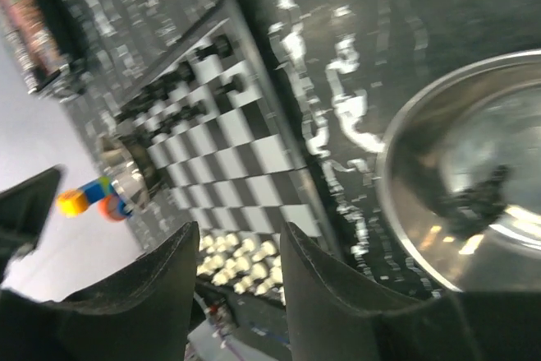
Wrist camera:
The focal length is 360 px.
Along the tool's pointing axis, how far past the tip is the steel bowl at (502, 114) in centimeters? Format: JSON
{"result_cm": 6.1}
How far forward until the jaws are level with the chessboard at (202, 112) in centimeters? Format: JSON
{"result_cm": 19.5}
Please say whether the chessboard at (202, 112) lies to the right of the robot's hand. Format: JSON
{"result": false}
side-to-side offset of the steel bowl at (502, 114) from fingertips
Measure in centimeters. Format: JSON Use signs: + is right.
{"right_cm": 13.3}
